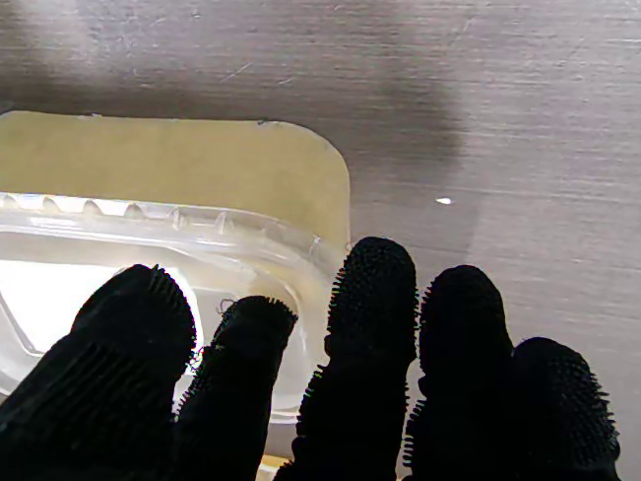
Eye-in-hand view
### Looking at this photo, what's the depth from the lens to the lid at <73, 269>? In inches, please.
6.4 inches.

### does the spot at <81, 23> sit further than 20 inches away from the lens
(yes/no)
No.

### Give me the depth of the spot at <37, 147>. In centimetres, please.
17.1 centimetres.

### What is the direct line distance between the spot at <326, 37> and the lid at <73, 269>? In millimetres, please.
103 millimetres.

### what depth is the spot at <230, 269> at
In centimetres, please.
14.9 centimetres.

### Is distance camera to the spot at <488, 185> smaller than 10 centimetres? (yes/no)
No.

